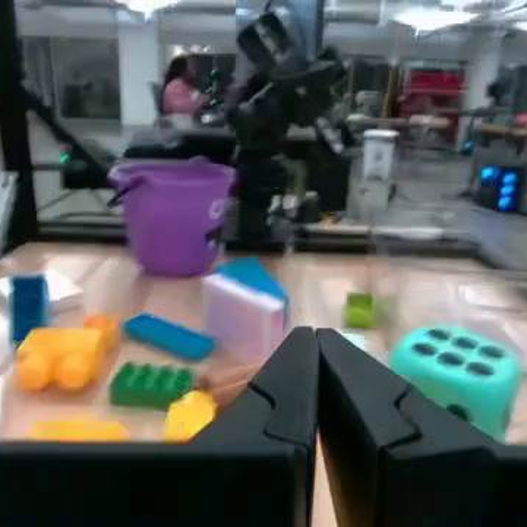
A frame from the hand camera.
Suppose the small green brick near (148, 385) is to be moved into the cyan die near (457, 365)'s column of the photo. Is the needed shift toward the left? No.
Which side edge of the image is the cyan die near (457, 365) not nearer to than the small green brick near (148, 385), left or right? Left.
